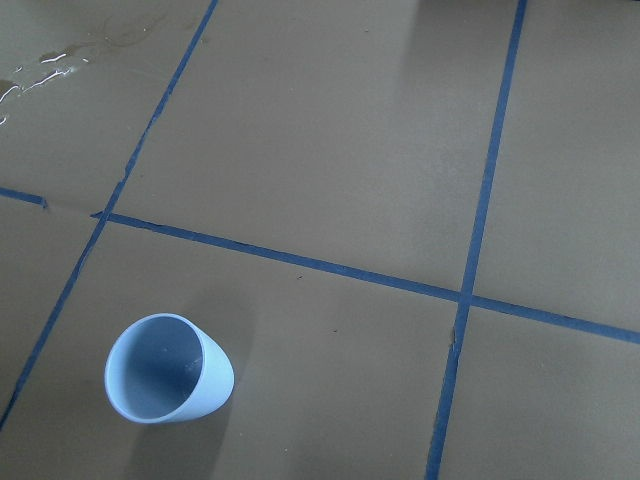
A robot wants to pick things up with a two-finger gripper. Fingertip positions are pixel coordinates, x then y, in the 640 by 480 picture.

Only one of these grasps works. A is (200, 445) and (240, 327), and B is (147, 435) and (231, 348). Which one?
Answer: B

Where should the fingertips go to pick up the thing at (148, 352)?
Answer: [[145, 429], [189, 315]]

